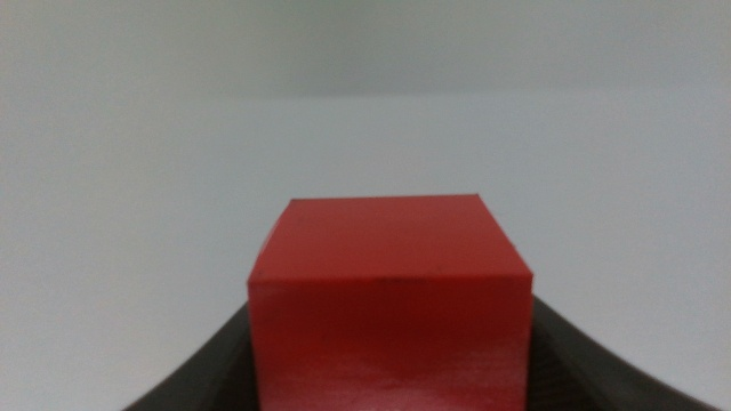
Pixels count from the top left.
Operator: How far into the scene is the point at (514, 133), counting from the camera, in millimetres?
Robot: 206 millimeters.
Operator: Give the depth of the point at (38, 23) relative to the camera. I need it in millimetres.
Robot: 202 millimeters.
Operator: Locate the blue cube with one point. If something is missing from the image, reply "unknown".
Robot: unknown
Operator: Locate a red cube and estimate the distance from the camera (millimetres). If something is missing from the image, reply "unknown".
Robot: (390, 303), 93 millimeters
